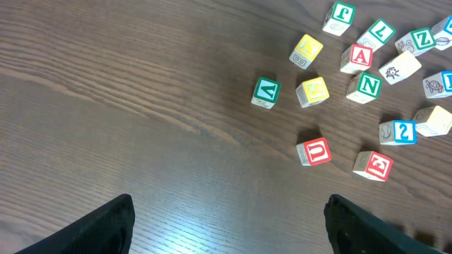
Q1. If the yellow block at (309,46) were knocked straight sideways toward the closer of the photo's left and right edges, which edge would it head for, left or right?
Options: right | left
A1. right

Q2. If y grows downward from the top of the photo, does the wooden cube at (314,154) have a bigger y than the yellow block at (309,46)?
Options: yes | no
A2. yes

Q3. To set a sponge in the same half of the image as the yellow block at (309,46), should the robot put it in the right or left half?
Options: left | right
A3. right

Q4. If paint floods the photo upward from the bottom, does the yellow block at (309,46) stay clear of it longer than the wooden cube at (314,154)?
Options: no | yes
A4. yes

